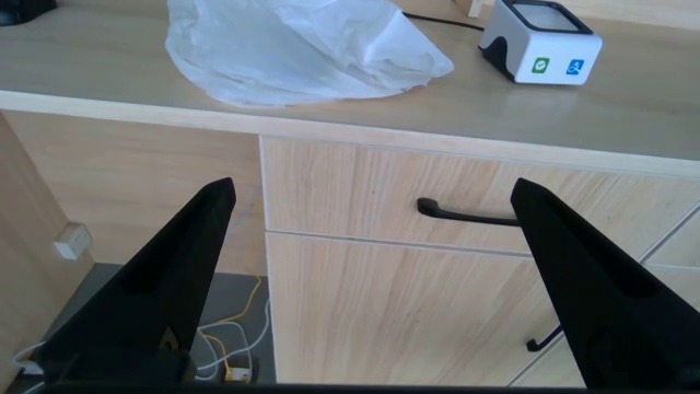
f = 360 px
Of the bag at <295, 49> and pixel <533, 334>, the lower depth value goes to the bag at <295, 49>.
Measured from the camera, pixel <48, 176> is 98 cm away.
Measured from the camera, the farther of pixel <399, 270> and pixel <433, 134> is pixel <399, 270>.
Between pixel <594, 265> and pixel <509, 253>, the one more in the foreground is pixel <594, 265>.
A straight line from the bag at <295, 49> to pixel <594, 265> would be 26 cm long.
Relative to the camera, pixel <667, 130> sits at a depth of 36 cm.
